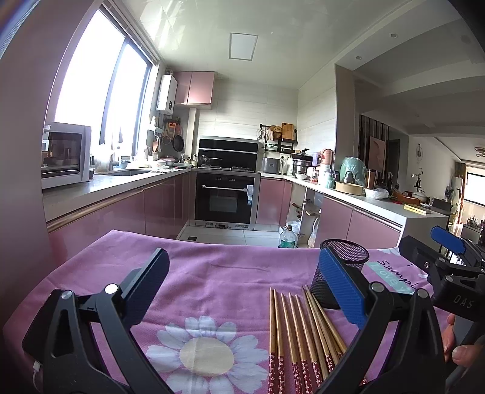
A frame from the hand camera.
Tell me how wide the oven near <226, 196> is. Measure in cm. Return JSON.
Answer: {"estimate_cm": 79.6}
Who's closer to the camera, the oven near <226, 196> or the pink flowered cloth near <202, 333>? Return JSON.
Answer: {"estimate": "pink flowered cloth"}
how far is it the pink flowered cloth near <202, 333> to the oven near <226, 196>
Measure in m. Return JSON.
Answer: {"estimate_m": 2.205}
